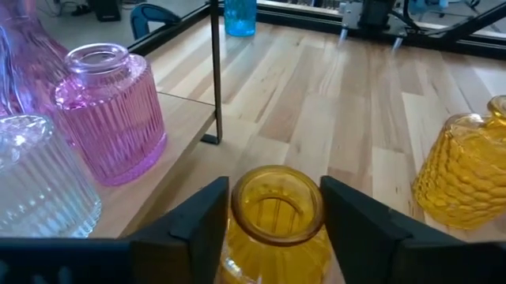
Would a coin placed midway between the pink vase at x=106, y=97 and the amber vase at x=277, y=247 be on the left of the amber vase at x=277, y=247 in the photo? -> Yes.
To reach the pink vase at x=106, y=97 starting at the amber vase at x=277, y=247, which would be the wrong way to move in the image, right or left? -> Right.
Picture a shutter sliding up over the image from the bottom. Which gets covered first: the blue vase at x=234, y=24 or the pink vase at x=106, y=97? -> The pink vase.
